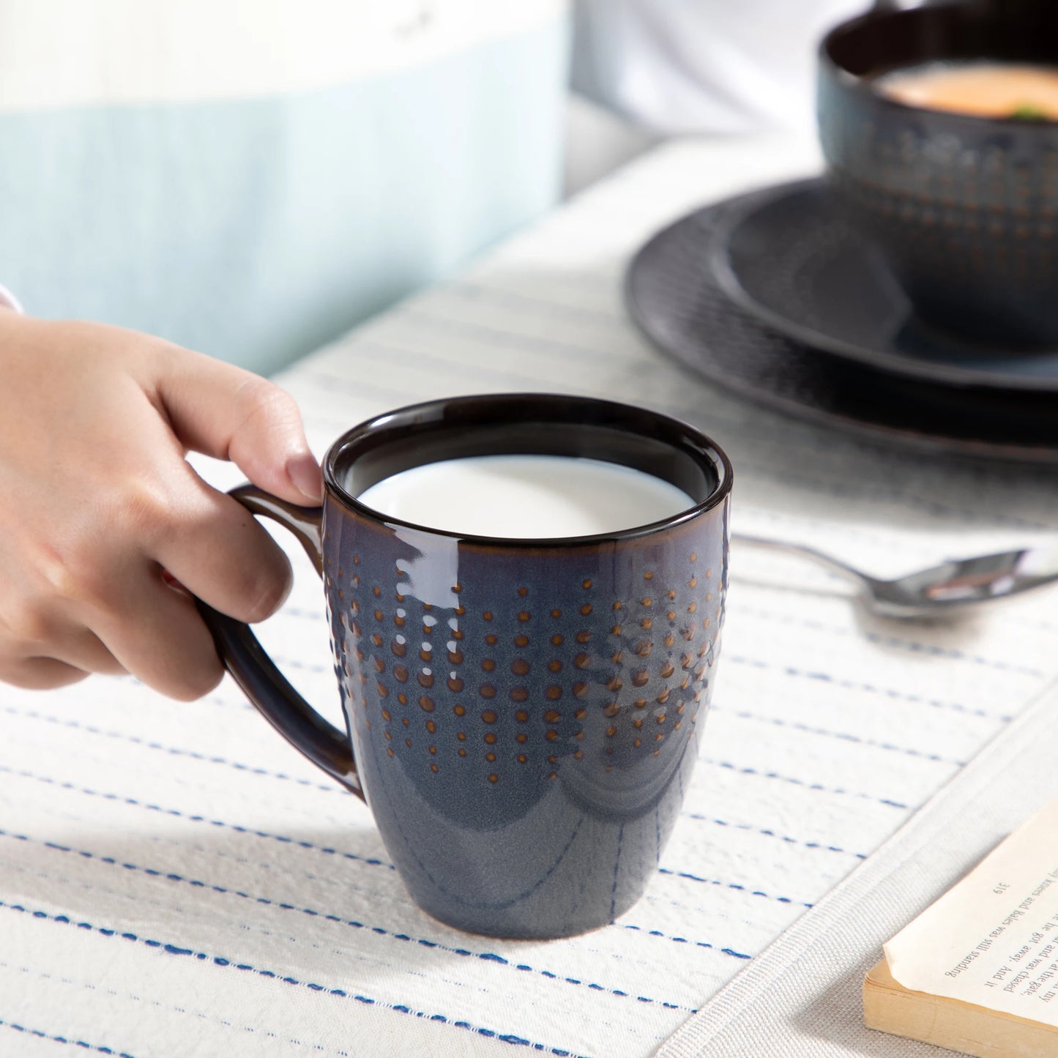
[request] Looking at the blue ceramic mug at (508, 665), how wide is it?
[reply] 10.3 centimetres
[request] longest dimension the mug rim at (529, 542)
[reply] 8.9 centimetres
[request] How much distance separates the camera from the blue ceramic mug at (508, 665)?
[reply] 43.0 centimetres
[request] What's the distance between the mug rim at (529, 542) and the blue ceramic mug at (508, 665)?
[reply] 2.7 centimetres
